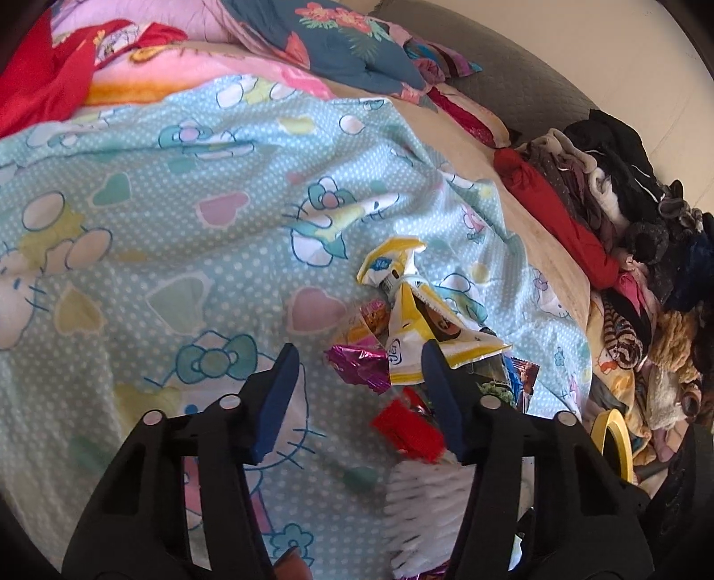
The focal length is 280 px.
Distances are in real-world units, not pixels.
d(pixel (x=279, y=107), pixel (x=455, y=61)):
1384mm
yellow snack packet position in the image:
(x=417, y=333)
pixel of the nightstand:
Not in the image
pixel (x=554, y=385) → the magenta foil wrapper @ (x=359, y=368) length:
234mm
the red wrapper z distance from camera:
122mm
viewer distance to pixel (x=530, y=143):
632mm
